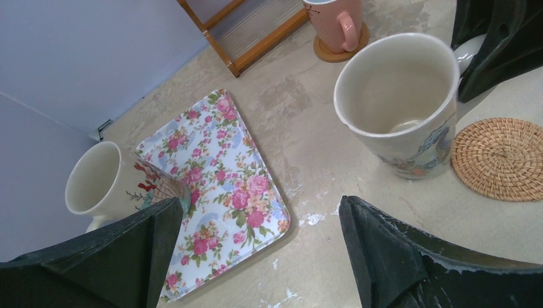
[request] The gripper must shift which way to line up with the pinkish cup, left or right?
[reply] Right
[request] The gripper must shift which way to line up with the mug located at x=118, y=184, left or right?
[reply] Left
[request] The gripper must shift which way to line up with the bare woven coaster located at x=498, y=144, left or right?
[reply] Right
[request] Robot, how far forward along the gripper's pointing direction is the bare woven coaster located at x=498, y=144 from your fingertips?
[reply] 12.9cm
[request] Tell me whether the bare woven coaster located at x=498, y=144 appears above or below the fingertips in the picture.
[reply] Above
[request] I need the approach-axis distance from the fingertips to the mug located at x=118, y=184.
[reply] 10.6cm
